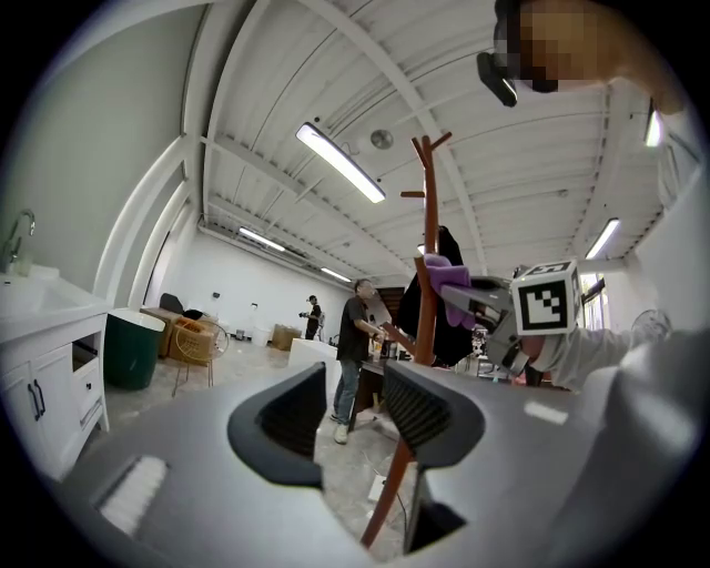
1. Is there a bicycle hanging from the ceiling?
No, there is no bicycle hanging from the ceiling.
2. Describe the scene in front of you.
You are looking into a large white room with a beamed ceiling and long strip lights, with your dark gripper jaws in the foreground. A brown wooden coat stand is in front of you, with dark fabric near it and another gripper holding something purple beside it. A sink cabinet and a large bin are on the left, and people are standing farther back near tables and boxes.
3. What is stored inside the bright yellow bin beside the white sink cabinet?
The bin beside the white sink cabinet is dark green, not bright yellow, and its contents can't be made out.
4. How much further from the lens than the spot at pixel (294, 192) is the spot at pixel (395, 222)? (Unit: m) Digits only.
0.60
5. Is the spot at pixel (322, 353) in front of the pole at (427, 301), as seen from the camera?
No
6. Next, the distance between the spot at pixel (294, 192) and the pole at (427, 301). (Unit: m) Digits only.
2.47
